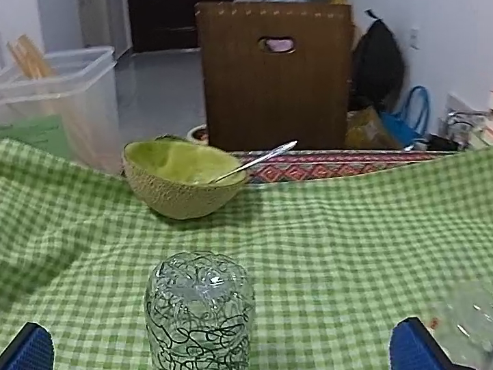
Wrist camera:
<question>Not the length, the width: how wide is the melon bowl at column 185, row 186 (cm)? Number only.</question>
<answer>12.5</answer>
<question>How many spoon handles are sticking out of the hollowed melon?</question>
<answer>There is one spoon handle sticking out of it.</answer>
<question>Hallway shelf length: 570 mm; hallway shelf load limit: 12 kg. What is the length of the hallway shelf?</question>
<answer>The hallway shelf is 570 mm long.</answer>
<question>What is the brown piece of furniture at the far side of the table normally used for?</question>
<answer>Sitting on</answer>
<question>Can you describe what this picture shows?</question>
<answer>A table covered with a green and white checked cloth holds a hollowed-out melon half, a clear patterned glass and a clear plastic container, with a brown chair behind it.</answer>
